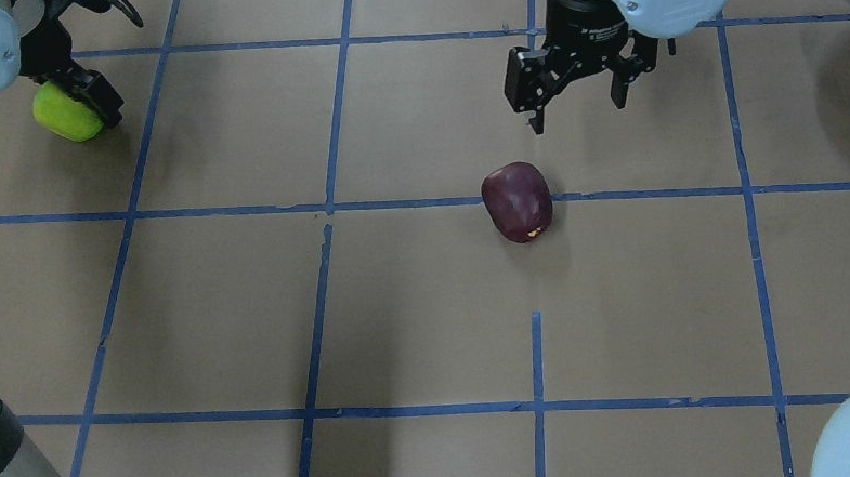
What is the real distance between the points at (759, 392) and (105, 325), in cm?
71.8
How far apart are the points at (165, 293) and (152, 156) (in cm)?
18.7
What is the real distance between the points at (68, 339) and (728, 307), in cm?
73.0
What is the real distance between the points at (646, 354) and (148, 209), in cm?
60.7
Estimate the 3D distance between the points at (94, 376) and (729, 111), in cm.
78.5
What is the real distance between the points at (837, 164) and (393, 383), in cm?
56.0
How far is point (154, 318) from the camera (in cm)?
84.9
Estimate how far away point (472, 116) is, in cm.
93.9
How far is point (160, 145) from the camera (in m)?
0.943
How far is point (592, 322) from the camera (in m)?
0.822
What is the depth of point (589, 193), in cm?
88.4
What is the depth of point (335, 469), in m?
0.771
